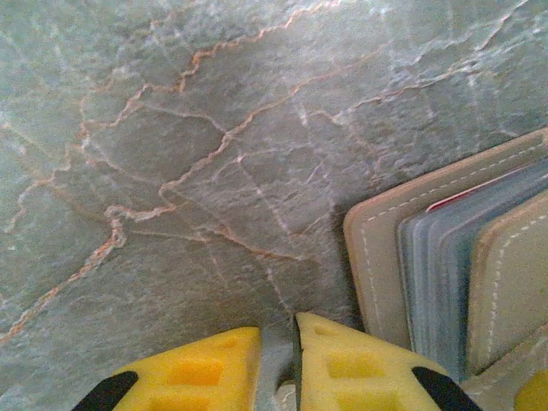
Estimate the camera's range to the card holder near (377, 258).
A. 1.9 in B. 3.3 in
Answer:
B.
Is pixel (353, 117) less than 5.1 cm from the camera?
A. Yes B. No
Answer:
B.
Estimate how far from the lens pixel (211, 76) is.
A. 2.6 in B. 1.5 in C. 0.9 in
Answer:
A.
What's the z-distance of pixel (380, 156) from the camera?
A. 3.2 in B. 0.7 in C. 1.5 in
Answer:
A.
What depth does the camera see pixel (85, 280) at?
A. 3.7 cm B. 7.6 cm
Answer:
B.
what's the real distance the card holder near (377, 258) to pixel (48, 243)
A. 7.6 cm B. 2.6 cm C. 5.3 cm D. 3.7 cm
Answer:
A.
